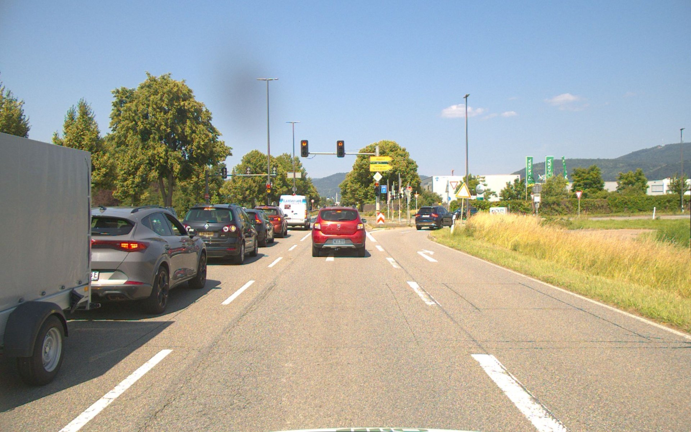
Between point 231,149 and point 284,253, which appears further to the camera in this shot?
point 231,149

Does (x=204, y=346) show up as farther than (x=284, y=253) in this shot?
No

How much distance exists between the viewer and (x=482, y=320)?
810 cm

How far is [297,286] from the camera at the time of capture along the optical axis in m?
11.4

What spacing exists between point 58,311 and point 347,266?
10047 millimetres

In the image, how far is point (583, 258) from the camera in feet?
53.8

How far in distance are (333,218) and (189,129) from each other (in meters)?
52.9

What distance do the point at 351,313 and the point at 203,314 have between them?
7.05 feet

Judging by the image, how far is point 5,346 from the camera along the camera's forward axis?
464cm

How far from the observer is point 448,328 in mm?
7502

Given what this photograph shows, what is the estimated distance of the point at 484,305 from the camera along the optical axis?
931 cm

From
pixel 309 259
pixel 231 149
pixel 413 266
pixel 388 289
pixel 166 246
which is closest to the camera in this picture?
pixel 166 246

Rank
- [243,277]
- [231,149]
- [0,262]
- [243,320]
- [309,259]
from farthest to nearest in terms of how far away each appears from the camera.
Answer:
[231,149] → [309,259] → [243,277] → [243,320] → [0,262]

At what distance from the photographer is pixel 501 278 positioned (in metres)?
12.9

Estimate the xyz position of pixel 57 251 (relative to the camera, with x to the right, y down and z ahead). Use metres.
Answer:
(-2.78, 0.35, 5.50)

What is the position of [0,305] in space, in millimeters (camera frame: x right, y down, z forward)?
(-2775, 697, 4593)

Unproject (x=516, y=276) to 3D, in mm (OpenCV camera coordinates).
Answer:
(3773, 1392, 13226)

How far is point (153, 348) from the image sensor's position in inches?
252

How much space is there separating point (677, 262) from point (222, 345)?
34.0 ft

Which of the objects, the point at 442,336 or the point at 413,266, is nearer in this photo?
the point at 442,336

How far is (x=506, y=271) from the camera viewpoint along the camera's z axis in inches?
562

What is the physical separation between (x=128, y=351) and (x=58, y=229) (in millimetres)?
1473

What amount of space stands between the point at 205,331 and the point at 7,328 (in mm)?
2798
